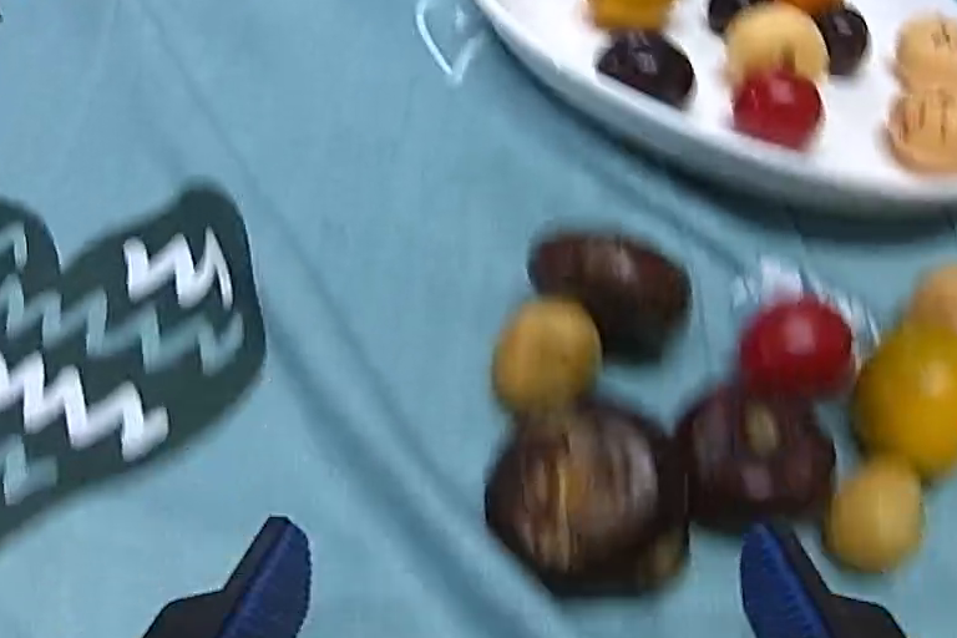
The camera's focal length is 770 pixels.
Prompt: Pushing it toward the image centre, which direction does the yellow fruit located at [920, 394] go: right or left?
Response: Left

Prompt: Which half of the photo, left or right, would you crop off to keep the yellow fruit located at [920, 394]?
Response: Left

